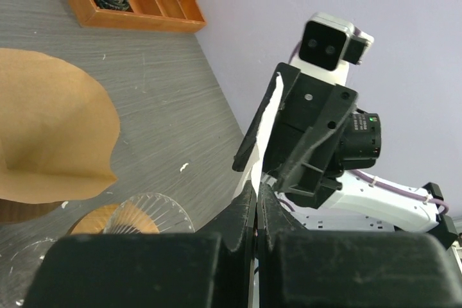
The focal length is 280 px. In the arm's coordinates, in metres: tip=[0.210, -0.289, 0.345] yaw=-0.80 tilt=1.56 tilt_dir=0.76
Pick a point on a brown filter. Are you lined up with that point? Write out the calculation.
Brown filter: at (54, 120)
Going straight down, the gripper lands at: (10, 284)
Offset right in the picture ≈ -0.074 m, ignoring height (the point only appears right of the landing spot because of the viewpoint)
Offset up in the picture ≈ 0.080 m
Picture right, in the arm's axes = (cos(yaw), sin(yaw)) = (cos(-0.80), sin(-0.80)) = (0.697, -0.717)
Picture up, in the arm's axes = (-sin(yaw), cos(yaw)) = (0.717, 0.697)
Move = offset right × picture right + offset up × picture up = -0.074 × (0.697, -0.717) + 0.080 × (0.717, 0.697) = (0.006, 0.109) m
Goal = tip + move = (0.210, -0.289) + (0.006, 0.109) = (0.216, -0.180) m
Length of the move = √(0.006² + 0.109²) = 0.109 m
Lined up (within 0.02 m)? 0.109 ≥ 0.02, so no
